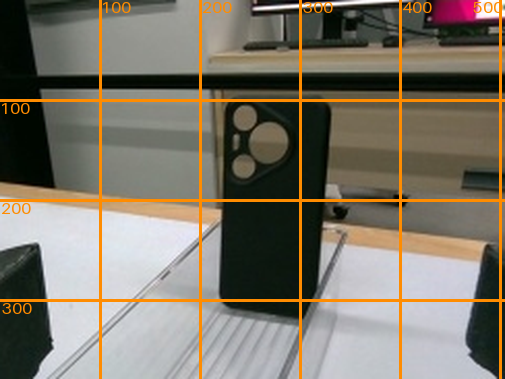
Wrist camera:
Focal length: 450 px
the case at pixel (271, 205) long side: 16.2 cm
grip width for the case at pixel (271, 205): 7.5 cm
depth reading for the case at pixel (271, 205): 33.0 cm
